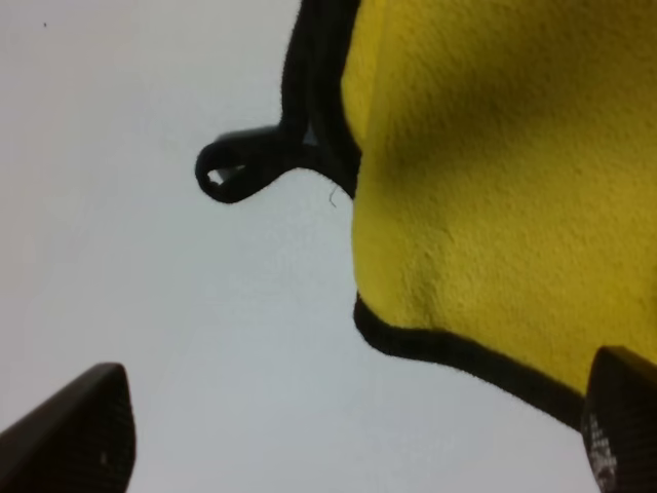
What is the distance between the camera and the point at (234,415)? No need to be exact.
Its depth is about 8 inches.

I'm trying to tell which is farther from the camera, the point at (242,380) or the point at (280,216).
Probably the point at (242,380).

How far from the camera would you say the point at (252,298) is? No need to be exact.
The camera is 7 inches from the point at (252,298).

